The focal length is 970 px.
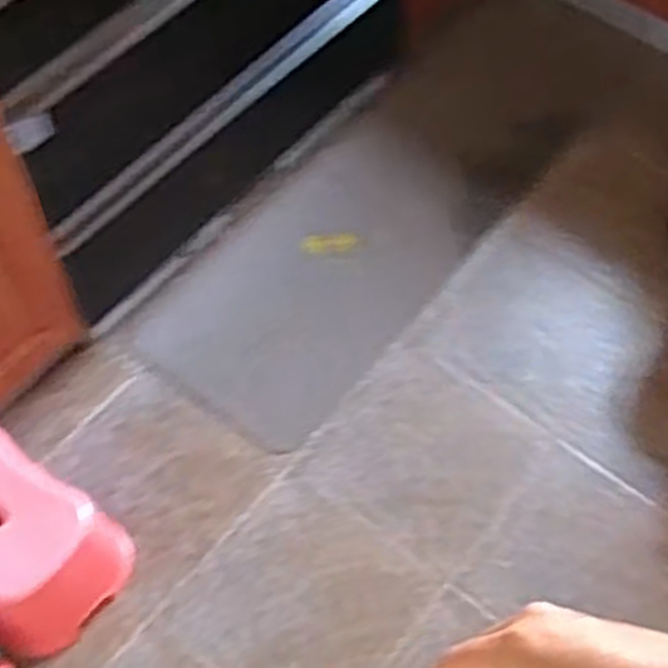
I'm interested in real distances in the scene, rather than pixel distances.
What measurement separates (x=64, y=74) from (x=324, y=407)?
696mm

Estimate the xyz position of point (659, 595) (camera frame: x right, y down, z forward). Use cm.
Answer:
(52.3, 42.0, 151.3)

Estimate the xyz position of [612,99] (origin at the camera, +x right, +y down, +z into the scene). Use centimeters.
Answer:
(59.8, -49.9, 206.4)

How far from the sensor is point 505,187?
201.1 cm

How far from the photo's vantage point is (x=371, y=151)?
1882 millimetres

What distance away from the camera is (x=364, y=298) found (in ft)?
5.831

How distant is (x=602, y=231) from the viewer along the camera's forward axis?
2.214 m

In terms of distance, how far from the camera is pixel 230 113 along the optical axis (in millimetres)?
1697

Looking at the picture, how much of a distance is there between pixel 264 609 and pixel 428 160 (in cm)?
94.4

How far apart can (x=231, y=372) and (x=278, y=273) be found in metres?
0.209

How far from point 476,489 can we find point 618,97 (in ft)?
3.107

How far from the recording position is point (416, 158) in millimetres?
1932

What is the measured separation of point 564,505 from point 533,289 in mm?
419

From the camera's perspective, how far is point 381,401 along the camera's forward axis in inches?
66.49

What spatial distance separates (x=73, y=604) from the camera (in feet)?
4.748

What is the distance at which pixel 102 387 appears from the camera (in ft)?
5.522

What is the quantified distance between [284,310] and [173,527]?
1.432ft

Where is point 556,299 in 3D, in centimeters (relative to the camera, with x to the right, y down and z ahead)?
(41.9, -6.3, 179.4)
